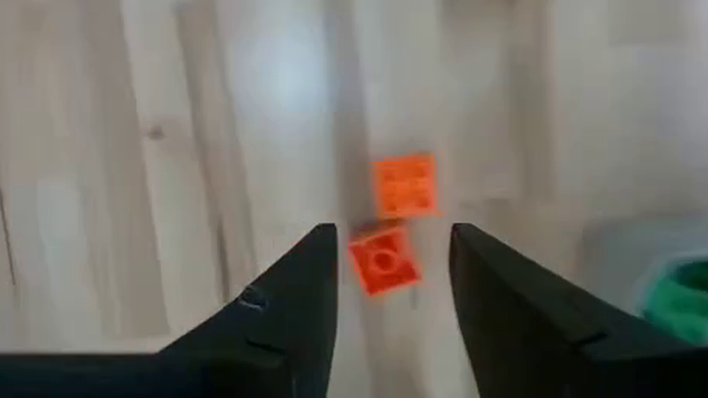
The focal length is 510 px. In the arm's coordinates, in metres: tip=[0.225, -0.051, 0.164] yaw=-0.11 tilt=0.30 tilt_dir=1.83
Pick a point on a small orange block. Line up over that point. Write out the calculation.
Small orange block: pixel (384, 265)
Spot straight below the gripper: (410, 175)
Error right in the picture ≈ -0.013 m
Error up in the picture ≈ -0.049 m
Picture right, in the arm's axes = (cos(yaw), sin(yaw)) = (cos(-0.11), sin(-0.11)) = (0.994, -0.110)
Picture up, in the arm's axes = (-sin(yaw), cos(yaw)) = (0.110, 0.994)
Move = error right × picture right + error up × picture up = -0.013 × (0.994, -0.110) + (-0.049) × (0.110, 0.994) = (-0.018, -0.047) m
Goal = tip + move = (0.225, -0.051) + (-0.018, -0.047) = (0.207, -0.098) m
Distance to move = √((-0.018)² + (-0.047)²) = 0.050 m
Lined up to begin with (within 0.02 m)? 0.050 ≥ 0.02, so no
